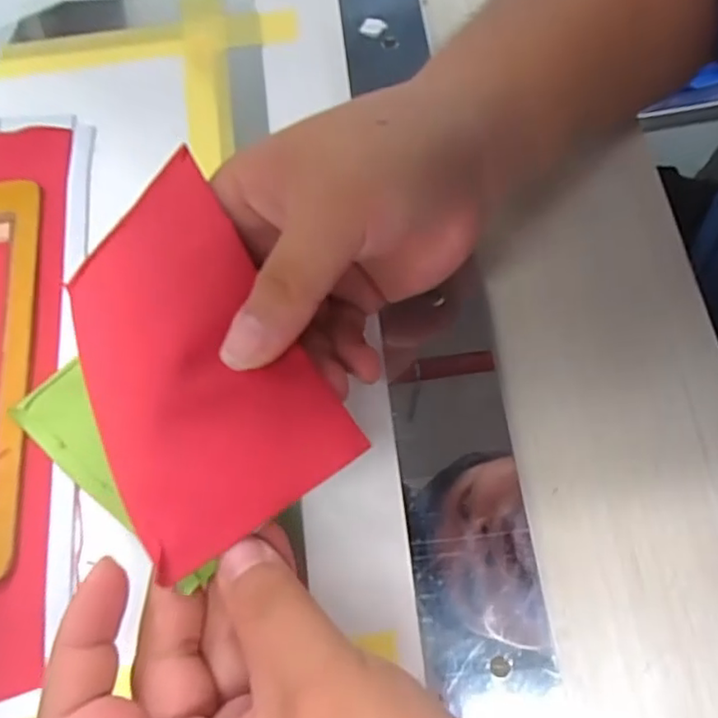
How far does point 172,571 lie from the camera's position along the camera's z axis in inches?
7.54

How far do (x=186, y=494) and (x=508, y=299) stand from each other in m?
0.183

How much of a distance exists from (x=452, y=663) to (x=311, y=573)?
65 mm

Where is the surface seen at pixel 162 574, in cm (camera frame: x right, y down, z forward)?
(-6.1, 6.7, 19.0)

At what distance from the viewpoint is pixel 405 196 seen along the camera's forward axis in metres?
0.209

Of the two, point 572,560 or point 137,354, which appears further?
point 572,560

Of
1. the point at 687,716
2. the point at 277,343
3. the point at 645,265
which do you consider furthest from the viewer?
the point at 645,265

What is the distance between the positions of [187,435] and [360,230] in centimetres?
9.0

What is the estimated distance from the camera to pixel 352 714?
15.0cm

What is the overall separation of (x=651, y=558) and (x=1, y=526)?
27.4cm

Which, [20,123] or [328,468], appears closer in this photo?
[328,468]

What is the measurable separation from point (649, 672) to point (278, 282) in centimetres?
21.2

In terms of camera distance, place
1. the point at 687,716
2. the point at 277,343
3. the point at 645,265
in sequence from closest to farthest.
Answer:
the point at 277,343 → the point at 687,716 → the point at 645,265

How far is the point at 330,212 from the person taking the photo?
7.89 inches

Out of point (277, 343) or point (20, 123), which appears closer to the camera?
point (277, 343)

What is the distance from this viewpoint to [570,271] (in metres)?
0.312

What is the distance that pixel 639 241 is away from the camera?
1.076ft

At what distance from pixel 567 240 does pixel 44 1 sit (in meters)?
0.342

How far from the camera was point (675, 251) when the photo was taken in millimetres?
333

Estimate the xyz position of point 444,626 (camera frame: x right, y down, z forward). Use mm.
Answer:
(34, 106, 241)

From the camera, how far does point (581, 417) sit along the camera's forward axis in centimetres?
28.4

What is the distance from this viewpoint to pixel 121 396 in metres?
0.213

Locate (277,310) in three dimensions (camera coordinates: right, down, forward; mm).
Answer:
(-27, -16, 201)
